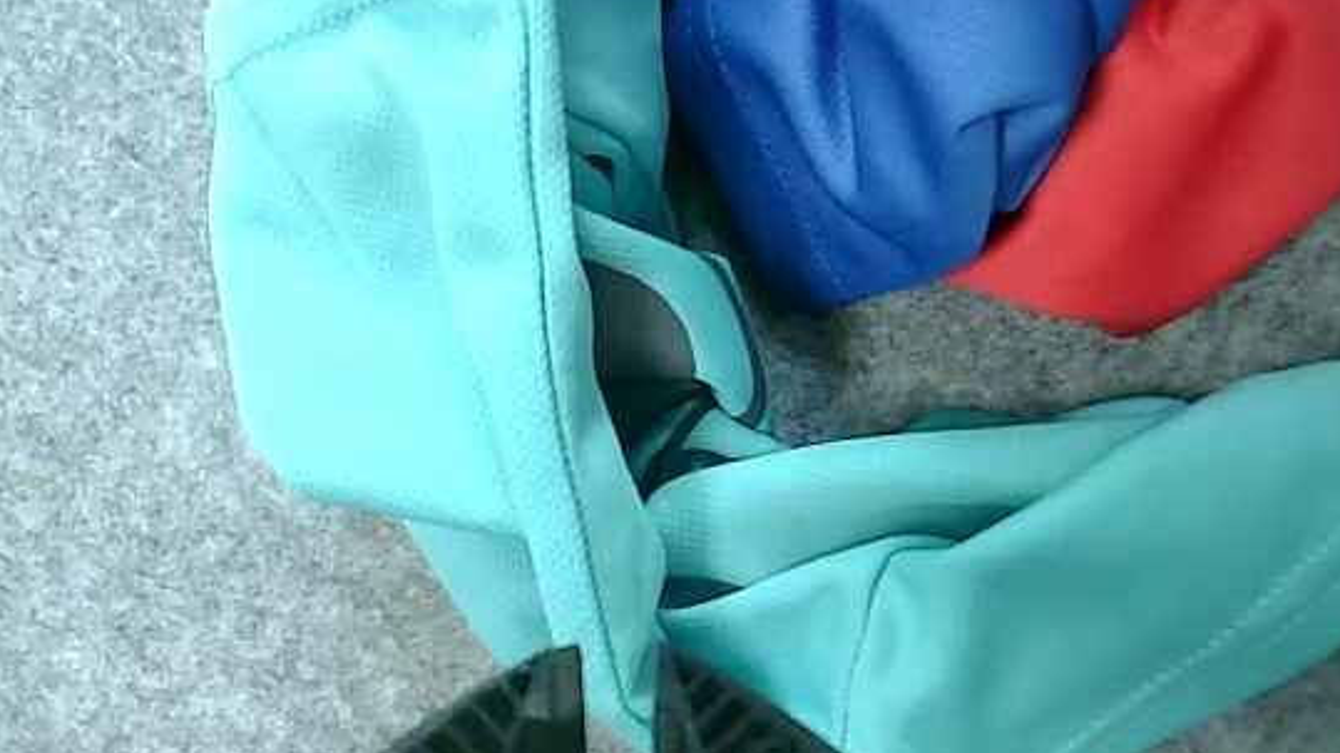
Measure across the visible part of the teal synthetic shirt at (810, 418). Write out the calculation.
True size ≈ 20.2 cm
Edges: (208, 60), (1264, 688)
Size in the image = √((1264 - 208)² + (688 - 60)²) = 1229 px
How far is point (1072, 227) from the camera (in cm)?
17.8
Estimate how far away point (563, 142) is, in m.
0.160
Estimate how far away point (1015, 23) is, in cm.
15.2
